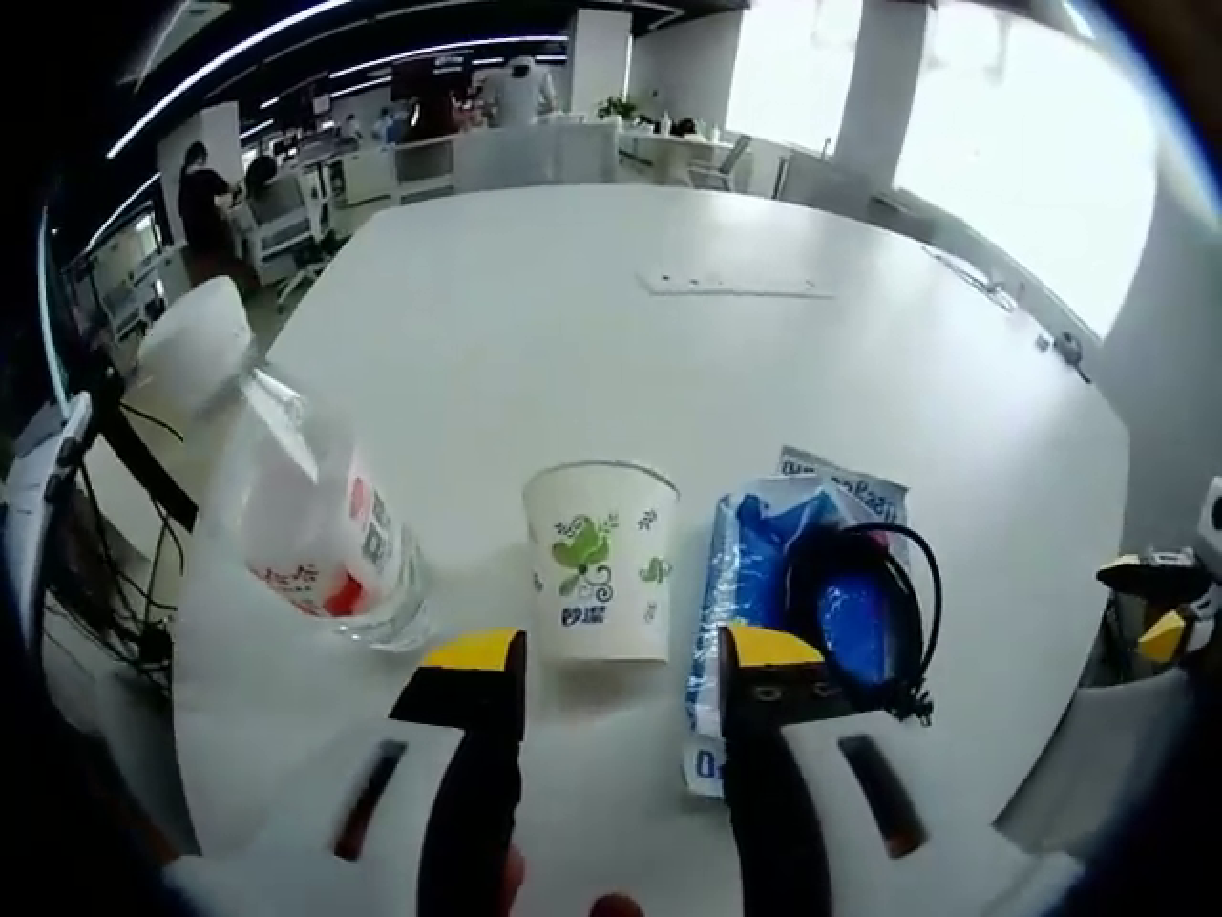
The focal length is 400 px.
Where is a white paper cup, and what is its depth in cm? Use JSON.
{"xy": [600, 583], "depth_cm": 14.3}
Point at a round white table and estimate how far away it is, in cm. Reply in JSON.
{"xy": [631, 363], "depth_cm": 32.5}
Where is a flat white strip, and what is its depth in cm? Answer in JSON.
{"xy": [737, 283], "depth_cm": 46.1}
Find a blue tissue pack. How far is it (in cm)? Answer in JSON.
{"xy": [764, 574], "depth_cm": 18.3}
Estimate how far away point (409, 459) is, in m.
0.24
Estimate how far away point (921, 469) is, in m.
0.28
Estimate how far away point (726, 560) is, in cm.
19.2
